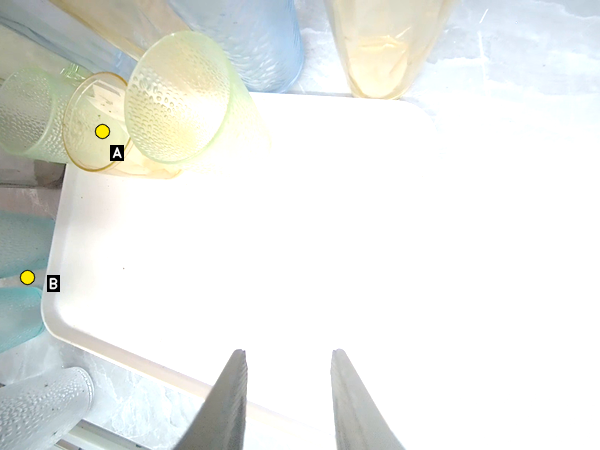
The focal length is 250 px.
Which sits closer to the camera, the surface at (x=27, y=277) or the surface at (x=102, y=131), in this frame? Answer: The surface at (x=102, y=131), I think.
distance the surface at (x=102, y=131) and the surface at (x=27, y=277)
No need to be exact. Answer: Around 24 cm.
